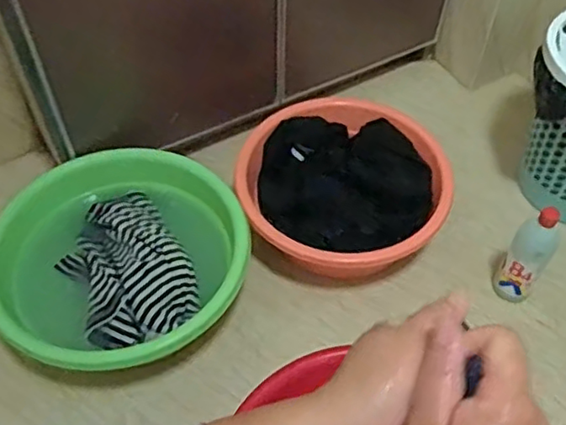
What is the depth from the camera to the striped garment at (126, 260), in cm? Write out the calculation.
Opposite edges: (94, 202), (155, 337)
Physical size parallel to the image plane ≈ 22.3 cm
Size in pixels = sqrt((155 - 94)^2 + (337 - 202)^2) = 148 px
Focal length ≈ 620 px
Depth = focal length * physical size / size in pixels = 620 * 22.3 / 148 = 93.4 cm
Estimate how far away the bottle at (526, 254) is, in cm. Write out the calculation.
Opposite edges: (554, 207), (503, 299)
Physical size parallel to the image plane ≈ 16.1 cm
Size in pixels = sqrt((554 - 503)^2 + (299 - 207)^2) = 105 px
Depth = focal length * physical size / size in pixels = 620 * 16.1 / 105 = 95.1 cm
